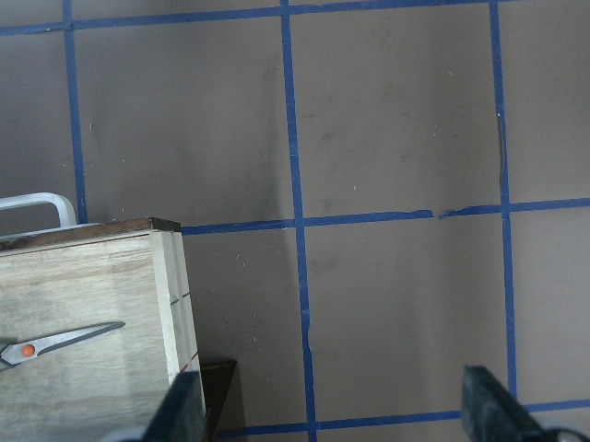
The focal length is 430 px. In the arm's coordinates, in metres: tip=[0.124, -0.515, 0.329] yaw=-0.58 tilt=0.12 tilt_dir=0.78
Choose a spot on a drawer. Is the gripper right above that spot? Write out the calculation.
Drawer: at (175, 275)
Where the gripper would land: (303, 278)
Error right in the image ≈ -0.106 m
Error up in the image ≈ 0.021 m
Image right, in the arm's axes = (cos(yaw), sin(yaw)) = (cos(-0.58), sin(-0.58)) = (0.836, -0.548)
Image up, in the arm's axes = (-sin(yaw), cos(yaw)) = (0.548, 0.836)
Move = error right × image right + error up × image up = -0.106 × (0.836, -0.548) + 0.021 × (0.548, 0.836) = (-0.077, 0.076) m
New position = tip + move = (0.124, -0.515) + (-0.077, 0.076) = (0.047, -0.439) m
Distance to move = √((-0.077)² + 0.076²) = 0.108 m
Lined up (within 0.02 m)? 0.108 ≥ 0.02, so no
